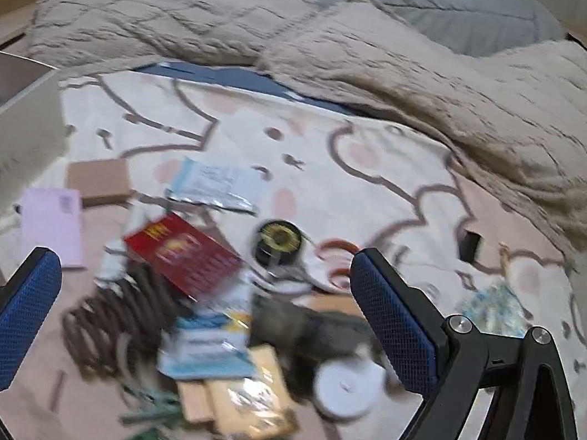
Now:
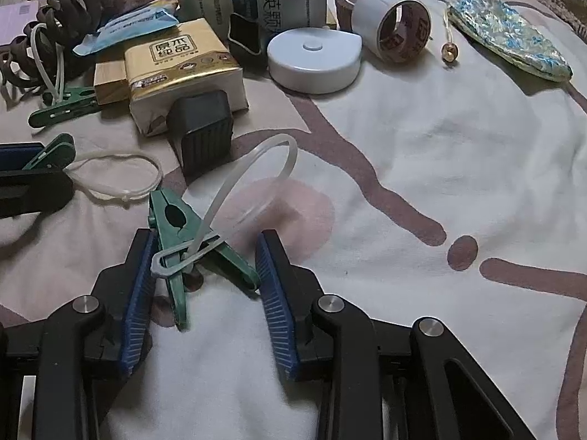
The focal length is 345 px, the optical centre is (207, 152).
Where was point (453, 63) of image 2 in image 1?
hidden
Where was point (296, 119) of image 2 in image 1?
out of view
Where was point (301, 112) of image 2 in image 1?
[328, 437]
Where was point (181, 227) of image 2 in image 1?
out of view
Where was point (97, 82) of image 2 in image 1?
[188, 415]
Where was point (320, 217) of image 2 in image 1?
out of view
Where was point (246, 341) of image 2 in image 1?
out of view
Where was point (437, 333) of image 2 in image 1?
on the gripper
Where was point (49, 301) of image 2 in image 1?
out of view
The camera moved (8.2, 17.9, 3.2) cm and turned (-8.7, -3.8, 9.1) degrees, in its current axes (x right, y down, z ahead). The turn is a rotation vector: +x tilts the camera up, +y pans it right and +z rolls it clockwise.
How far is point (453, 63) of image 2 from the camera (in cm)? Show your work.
In image 1: hidden, so can't triangulate
Depth by eye ≈ 16.6 cm
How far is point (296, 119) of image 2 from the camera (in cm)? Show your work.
In image 1: out of view, so can't triangulate
Depth by eye ≈ 15.7 cm
